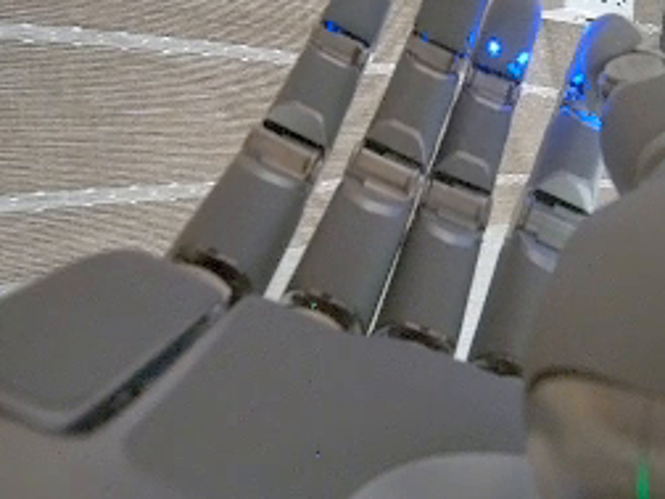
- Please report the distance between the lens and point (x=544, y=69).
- Point (x=544, y=69) appears at a camera distance of 69.3 centimeters.
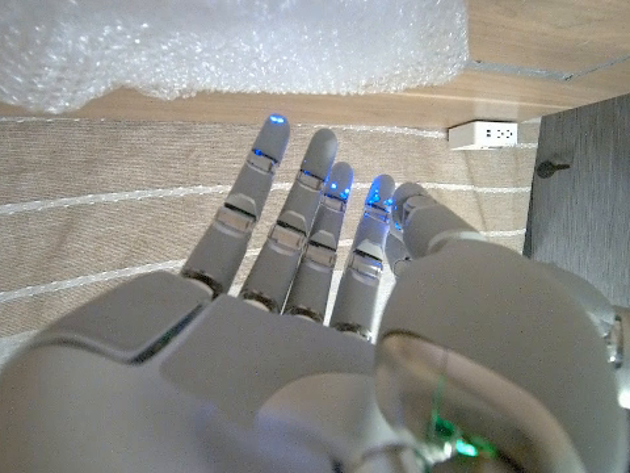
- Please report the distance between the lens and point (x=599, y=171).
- Point (x=599, y=171) appears at a camera distance of 140.8 centimeters.
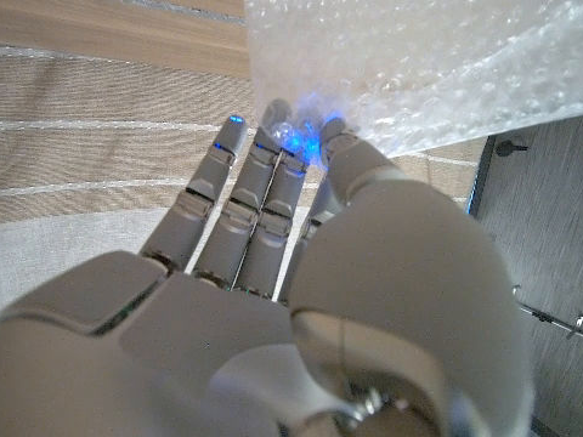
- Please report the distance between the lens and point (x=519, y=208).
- Point (x=519, y=208) appears at a camera distance of 168.2 centimeters.
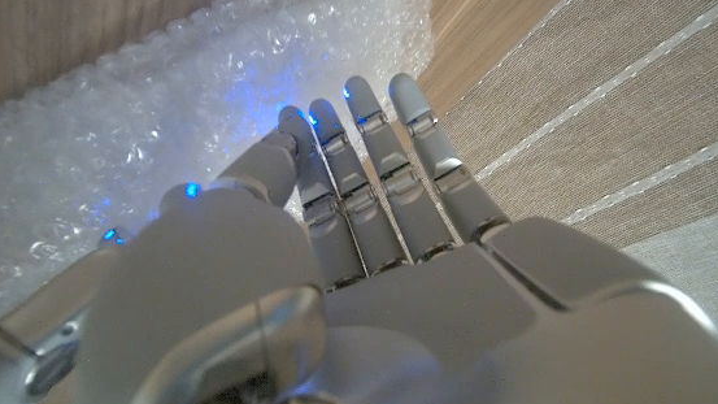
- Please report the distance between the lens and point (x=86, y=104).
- Point (x=86, y=104) appears at a camera distance of 13.1 centimeters.
